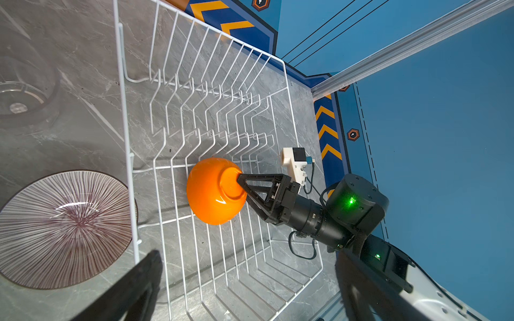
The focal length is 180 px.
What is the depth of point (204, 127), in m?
0.389
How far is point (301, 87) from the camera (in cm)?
70.9
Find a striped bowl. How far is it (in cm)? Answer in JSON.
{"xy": [63, 227], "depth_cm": 23.0}
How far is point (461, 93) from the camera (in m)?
0.494
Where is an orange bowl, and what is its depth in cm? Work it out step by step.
Position in the image: (211, 191)
Opposite edges: (187, 197), (239, 185)
Apparent size = sqrt((239 - 187)^2 + (197 - 185)^2) = 53 px
Physical size: about 8.8 cm
Depth = focal length * physical size / apparent size = 180 * 8.8 / 53 = 29.9 cm
